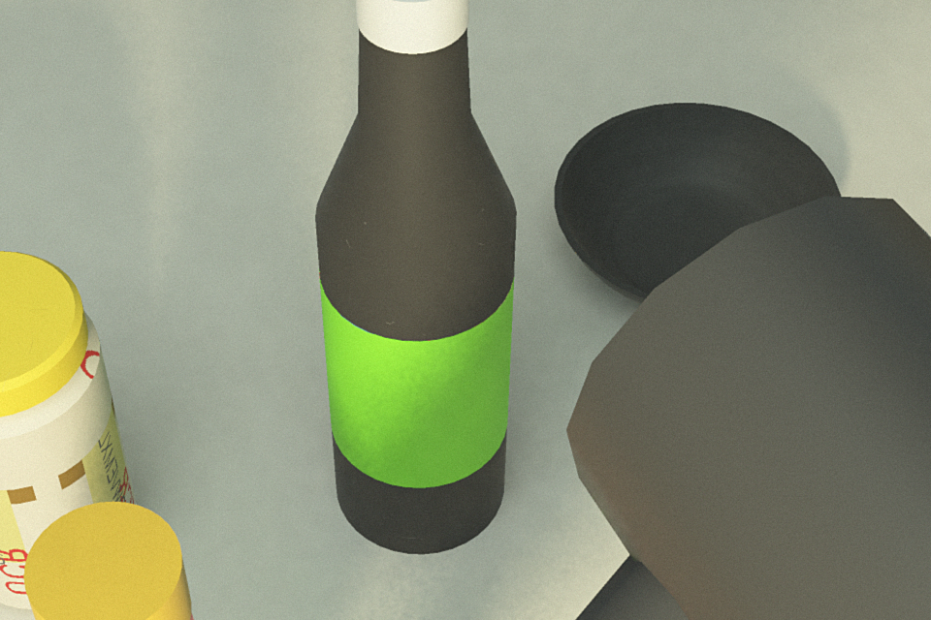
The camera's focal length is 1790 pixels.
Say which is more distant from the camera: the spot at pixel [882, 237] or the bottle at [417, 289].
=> The bottle at [417, 289].
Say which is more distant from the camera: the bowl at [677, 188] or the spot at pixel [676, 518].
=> The bowl at [677, 188].
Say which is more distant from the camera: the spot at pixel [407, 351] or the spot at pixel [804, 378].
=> The spot at pixel [407, 351].
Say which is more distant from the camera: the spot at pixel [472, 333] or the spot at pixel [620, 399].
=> The spot at pixel [472, 333].
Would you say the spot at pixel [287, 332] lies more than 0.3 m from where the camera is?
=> Yes.
